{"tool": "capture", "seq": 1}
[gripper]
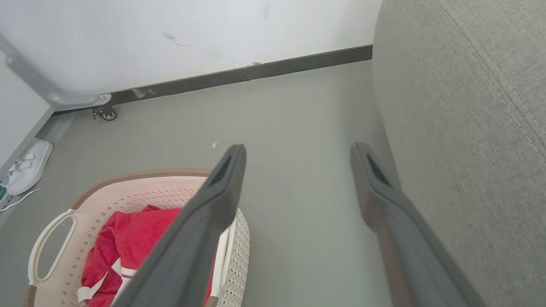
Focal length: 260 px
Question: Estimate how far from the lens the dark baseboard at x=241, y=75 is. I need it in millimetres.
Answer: 748 mm

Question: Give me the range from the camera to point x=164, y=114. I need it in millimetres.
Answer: 762 mm

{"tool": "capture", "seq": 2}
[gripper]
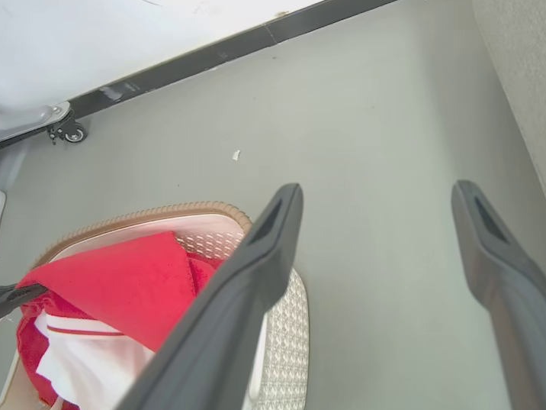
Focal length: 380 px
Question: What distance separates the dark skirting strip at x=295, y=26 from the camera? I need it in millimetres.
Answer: 641 mm

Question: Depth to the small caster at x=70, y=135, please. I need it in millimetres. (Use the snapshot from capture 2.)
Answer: 806 mm

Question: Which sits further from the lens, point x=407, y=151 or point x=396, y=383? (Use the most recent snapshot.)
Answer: point x=407, y=151

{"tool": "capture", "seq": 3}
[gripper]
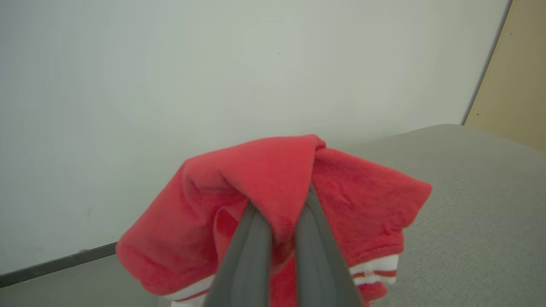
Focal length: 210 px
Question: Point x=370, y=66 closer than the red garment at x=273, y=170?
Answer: nope

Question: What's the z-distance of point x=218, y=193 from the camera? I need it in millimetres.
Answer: 87 mm

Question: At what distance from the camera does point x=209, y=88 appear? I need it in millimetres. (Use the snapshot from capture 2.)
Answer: 705 mm

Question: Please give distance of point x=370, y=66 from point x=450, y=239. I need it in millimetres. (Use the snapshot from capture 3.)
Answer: 590 mm

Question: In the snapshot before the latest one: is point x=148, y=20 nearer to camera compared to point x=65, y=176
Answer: yep

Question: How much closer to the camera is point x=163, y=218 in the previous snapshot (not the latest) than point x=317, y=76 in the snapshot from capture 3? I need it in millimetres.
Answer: 272 mm

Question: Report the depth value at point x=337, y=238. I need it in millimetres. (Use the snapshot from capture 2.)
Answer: 452 mm

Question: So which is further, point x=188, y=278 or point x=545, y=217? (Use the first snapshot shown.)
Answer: point x=545, y=217

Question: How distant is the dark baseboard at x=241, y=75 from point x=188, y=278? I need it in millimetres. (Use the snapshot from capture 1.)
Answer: 733 mm

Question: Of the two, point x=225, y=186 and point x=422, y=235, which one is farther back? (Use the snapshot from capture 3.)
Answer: point x=422, y=235

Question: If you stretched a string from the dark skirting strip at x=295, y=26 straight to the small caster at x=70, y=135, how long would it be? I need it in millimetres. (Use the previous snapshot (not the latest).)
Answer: 483 mm

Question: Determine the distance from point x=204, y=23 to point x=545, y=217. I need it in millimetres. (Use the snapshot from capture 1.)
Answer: 677 mm

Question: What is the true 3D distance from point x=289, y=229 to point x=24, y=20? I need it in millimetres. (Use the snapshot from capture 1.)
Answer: 809 mm

